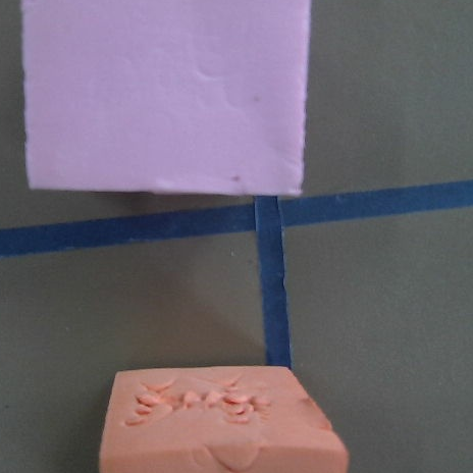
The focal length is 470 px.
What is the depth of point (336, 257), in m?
0.173
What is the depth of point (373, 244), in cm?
17.3
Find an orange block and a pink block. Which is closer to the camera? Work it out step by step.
Orange block: pixel (216, 426), depth ≈ 12.4 cm
Pink block: pixel (165, 88), depth ≈ 10.3 cm
Depths: 10.3 < 12.4
Closer: pink block
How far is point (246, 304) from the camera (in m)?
0.173
